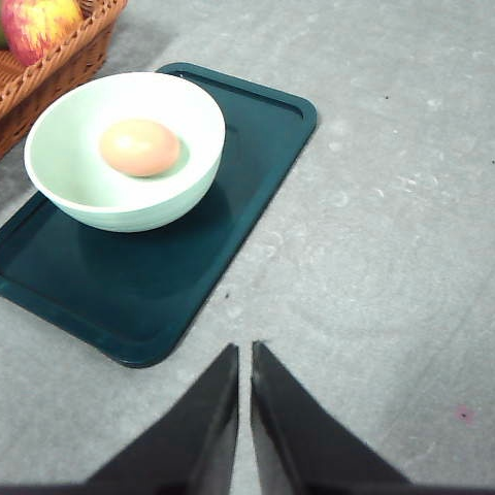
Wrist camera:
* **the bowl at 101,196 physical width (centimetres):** 12.8
